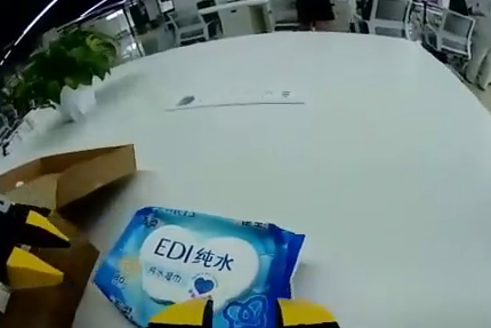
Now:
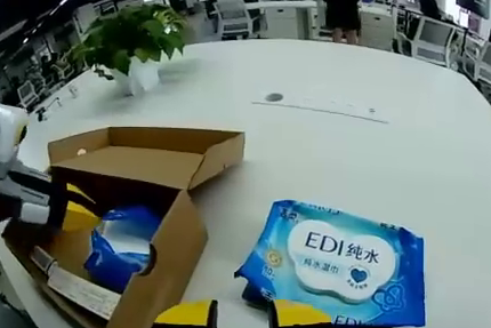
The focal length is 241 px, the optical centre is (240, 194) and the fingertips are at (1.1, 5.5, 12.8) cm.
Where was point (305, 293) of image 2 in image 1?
[152, 302]
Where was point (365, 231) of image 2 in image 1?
[224, 233]
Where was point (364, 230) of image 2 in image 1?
[223, 231]
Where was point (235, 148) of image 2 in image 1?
[120, 161]
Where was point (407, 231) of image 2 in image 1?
[278, 228]
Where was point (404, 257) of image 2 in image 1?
[275, 261]
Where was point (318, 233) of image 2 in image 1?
[168, 239]
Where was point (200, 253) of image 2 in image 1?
[91, 266]
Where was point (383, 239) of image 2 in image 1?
[245, 241]
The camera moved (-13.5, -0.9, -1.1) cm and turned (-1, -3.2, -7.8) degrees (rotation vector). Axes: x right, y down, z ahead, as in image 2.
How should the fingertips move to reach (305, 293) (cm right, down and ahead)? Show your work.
Match in image 1: (152, 302)
Lens distortion: too large to triangulate
Estimated depth ≈ 19.6 cm
Right of the camera ≈ 5.8 cm
Down from the camera ≈ 8.8 cm
From the fingertips = (right, down, depth) − fingertips = (5.8, 8.8, 19.6) − (1.1, 5.5, 12.8) = (4.7, 3.3, 6.8) cm
Between the fingers? no
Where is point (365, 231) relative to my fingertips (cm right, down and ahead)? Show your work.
Match in image 1: (224, 233)
Lens distortion: too large to triangulate
Estimated depth ≈ 21.9 cm
Right of the camera ≈ 12.7 cm
Down from the camera ≈ 3.7 cm
From the fingertips = (right, down, depth) − fingertips = (12.7, 3.7, 21.9) − (1.1, 5.5, 12.8) = (11.6, -1.8, 9.1) cm
Between the fingers? no
